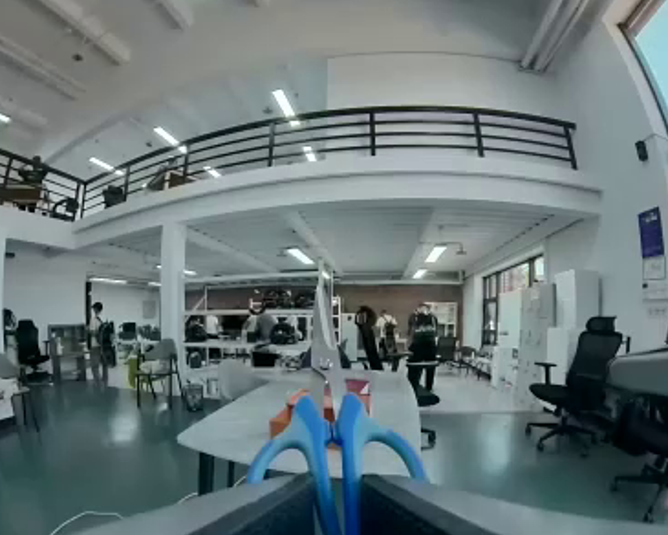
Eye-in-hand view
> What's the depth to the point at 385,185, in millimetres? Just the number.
3098
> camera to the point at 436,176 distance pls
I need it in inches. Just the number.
118.8
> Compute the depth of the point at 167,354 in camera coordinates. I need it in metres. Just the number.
2.949
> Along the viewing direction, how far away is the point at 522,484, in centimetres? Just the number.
120.2
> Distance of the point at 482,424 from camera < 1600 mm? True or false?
False.
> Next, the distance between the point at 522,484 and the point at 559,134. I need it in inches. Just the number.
156.0
